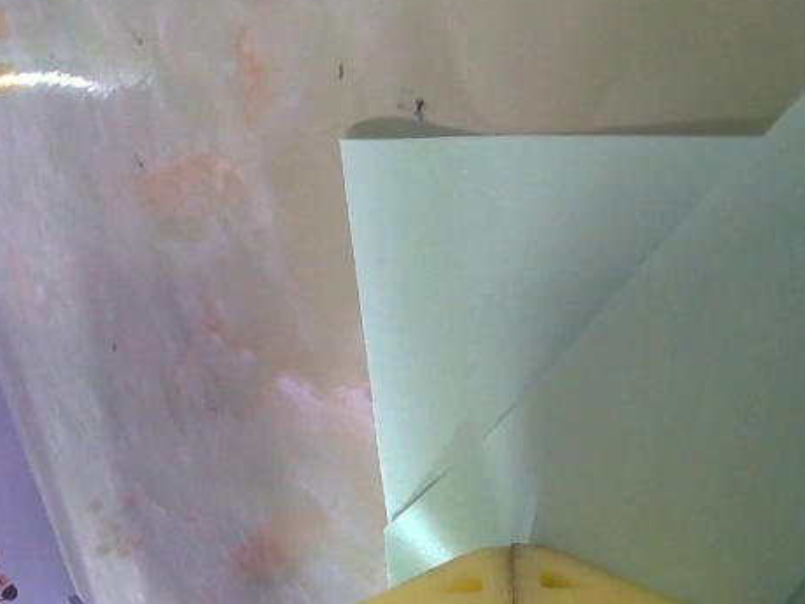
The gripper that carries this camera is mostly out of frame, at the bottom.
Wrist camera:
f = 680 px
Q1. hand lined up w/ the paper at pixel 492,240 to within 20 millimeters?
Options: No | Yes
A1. No

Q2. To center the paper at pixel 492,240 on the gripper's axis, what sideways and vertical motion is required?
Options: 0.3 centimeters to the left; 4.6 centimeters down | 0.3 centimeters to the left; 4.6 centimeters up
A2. 0.3 centimeters to the left; 4.6 centimeters up

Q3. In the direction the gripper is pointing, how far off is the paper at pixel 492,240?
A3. 0.7 centimeters

